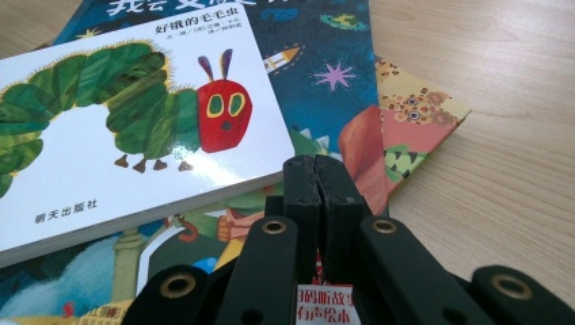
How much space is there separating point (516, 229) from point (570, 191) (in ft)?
0.114

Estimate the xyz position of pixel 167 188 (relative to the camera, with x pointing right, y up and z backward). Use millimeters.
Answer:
(-50, -11, -124)

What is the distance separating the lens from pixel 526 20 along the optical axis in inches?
7.85

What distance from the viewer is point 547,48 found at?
0.186 m

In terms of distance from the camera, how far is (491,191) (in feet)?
0.480

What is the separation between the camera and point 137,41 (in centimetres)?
17.4

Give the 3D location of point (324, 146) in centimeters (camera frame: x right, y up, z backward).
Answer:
(1.8, 0.7, -13.7)

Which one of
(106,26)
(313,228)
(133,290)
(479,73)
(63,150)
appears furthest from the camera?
(106,26)

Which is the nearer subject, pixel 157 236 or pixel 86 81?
pixel 157 236

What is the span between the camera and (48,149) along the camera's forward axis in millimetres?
139

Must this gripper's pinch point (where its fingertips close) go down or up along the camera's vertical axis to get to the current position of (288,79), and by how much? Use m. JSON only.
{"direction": "up", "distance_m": 0.052}

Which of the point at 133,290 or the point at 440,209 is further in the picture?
the point at 440,209

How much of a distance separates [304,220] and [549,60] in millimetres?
206

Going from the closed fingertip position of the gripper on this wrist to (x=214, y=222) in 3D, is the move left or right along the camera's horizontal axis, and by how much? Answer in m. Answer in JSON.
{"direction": "left", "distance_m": 0.039}

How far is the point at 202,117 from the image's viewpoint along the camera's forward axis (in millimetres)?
141

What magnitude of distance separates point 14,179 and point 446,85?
0.234m

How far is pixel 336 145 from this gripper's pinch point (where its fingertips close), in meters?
0.032

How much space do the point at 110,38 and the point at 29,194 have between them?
0.103m

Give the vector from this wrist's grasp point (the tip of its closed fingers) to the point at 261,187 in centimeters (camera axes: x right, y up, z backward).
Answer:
(-2.0, -0.5, -1.8)

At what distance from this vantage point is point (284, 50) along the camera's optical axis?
0.568ft

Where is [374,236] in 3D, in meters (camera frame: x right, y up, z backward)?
(0.019, -0.016, -0.064)

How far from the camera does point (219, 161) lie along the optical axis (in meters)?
0.128

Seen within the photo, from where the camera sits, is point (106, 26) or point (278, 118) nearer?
point (278, 118)

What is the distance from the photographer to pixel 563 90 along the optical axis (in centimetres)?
16.9

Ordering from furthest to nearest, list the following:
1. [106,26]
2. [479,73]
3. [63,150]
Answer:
[106,26]
[479,73]
[63,150]

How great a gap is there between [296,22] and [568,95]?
0.537ft

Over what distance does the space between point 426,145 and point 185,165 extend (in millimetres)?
113
